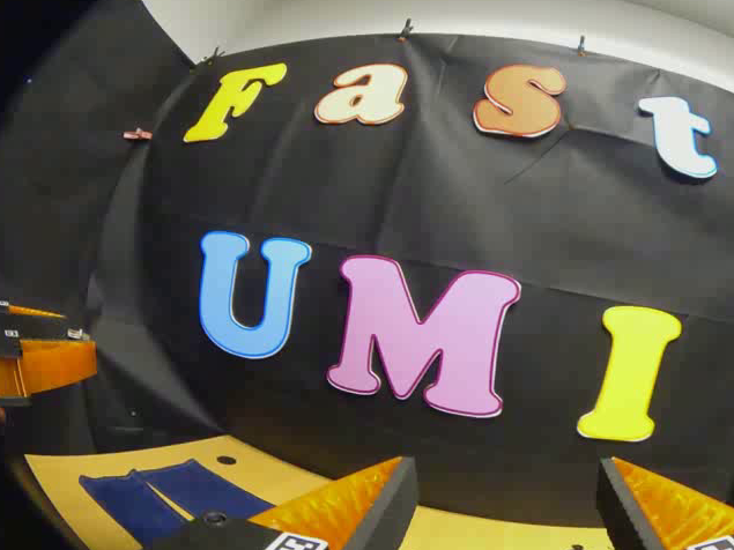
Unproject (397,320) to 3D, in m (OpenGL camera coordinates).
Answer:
(0.055, -0.096, -0.685)

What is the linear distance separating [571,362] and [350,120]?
773 millimetres

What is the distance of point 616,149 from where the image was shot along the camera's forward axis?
60.0 cm

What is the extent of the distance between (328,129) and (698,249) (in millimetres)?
875

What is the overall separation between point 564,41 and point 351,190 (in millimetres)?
814

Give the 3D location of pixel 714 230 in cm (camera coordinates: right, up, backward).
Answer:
(67.4, 12.2, -48.9)

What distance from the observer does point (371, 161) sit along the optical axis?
784 mm

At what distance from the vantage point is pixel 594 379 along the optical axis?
0.529 m

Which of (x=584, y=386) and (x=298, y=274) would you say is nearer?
(x=584, y=386)

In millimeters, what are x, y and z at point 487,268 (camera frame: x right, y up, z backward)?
(216, 14, -641)

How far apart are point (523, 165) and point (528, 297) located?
0.306 meters

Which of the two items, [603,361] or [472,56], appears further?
[472,56]

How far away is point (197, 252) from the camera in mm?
830

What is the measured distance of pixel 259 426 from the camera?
0.815m

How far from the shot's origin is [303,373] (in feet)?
2.487

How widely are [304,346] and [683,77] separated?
121.6cm

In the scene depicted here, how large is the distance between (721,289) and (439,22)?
1.176 meters

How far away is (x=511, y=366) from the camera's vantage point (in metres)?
0.591

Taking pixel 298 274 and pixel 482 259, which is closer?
pixel 482 259

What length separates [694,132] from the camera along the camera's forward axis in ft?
1.787

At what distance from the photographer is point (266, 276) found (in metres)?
0.800
